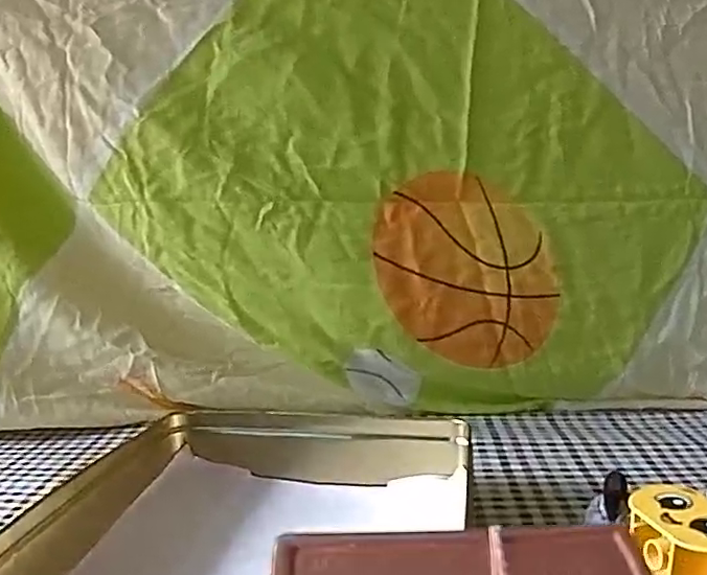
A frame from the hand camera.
### Depth estimate for pixel (560, 429), please. Use inches.
19.7 inches or so.

### Camera-to-pixel (690, 332) range in inches?
I'd estimate 20.4 inches.

### Pixel (438, 290) to pixel (67, 432), how far in inches?
13.7 inches or so.

### depth of pixel (361, 142)
Use inches.
The depth is 19.4 inches.

